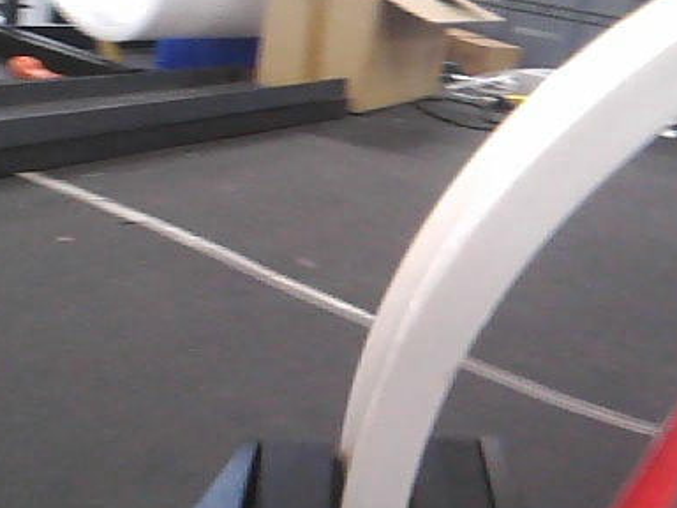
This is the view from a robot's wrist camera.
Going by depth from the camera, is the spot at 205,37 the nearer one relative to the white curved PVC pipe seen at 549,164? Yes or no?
no

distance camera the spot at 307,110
Approximately 170 centimeters.

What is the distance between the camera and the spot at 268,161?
Roughly 142 centimeters from the viewpoint.

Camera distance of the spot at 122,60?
I'd estimate 199 centimeters.

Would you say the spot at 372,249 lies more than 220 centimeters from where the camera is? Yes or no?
no

